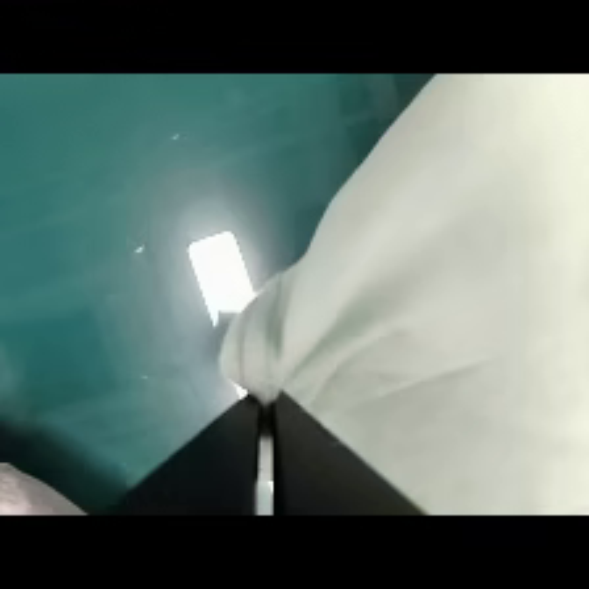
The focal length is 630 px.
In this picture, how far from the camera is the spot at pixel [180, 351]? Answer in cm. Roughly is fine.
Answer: 28 cm
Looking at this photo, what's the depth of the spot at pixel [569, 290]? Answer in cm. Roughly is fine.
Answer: 25 cm
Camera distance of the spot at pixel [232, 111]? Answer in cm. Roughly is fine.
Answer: 27 cm
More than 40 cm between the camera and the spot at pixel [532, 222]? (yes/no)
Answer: no
